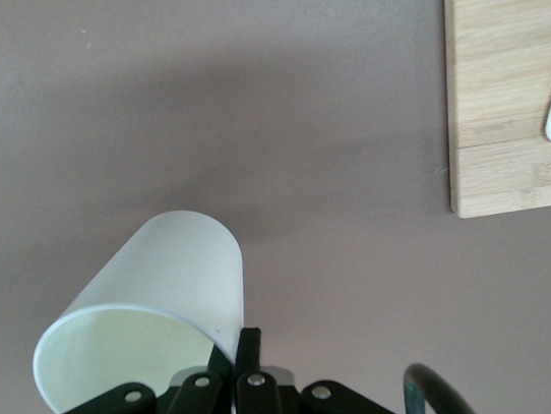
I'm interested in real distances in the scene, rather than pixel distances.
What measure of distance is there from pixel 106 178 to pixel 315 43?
0.186 meters

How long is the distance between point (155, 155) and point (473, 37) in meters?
0.229

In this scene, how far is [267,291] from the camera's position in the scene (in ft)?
1.112

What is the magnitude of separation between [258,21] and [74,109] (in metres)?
0.147

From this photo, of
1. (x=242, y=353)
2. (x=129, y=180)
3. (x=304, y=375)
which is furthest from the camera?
(x=304, y=375)

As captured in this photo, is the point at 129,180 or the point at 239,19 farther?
the point at 129,180

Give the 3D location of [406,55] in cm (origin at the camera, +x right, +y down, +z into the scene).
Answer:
(8.7, -10.1, 26.3)

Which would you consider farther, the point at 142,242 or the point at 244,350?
the point at 142,242

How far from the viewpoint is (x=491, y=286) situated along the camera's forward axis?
331 millimetres

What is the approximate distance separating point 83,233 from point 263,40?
8.31 inches

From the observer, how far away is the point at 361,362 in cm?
36.7

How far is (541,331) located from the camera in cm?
34.7

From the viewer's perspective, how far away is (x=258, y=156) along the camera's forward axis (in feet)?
0.960

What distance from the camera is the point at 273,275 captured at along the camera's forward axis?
0.332m

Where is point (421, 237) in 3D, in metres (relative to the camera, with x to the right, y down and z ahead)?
(0.116, 0.024, 0.315)

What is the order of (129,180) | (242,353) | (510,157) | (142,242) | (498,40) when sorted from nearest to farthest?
(242,353)
(142,242)
(498,40)
(510,157)
(129,180)

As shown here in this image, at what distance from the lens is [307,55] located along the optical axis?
10.41 inches

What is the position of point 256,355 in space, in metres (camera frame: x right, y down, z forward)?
(-0.007, 0.051, 0.136)

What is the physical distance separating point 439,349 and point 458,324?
0.099 ft

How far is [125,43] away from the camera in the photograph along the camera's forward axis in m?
0.264

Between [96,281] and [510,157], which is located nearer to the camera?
[96,281]

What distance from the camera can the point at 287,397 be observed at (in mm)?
116

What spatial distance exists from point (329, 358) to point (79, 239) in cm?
24.6
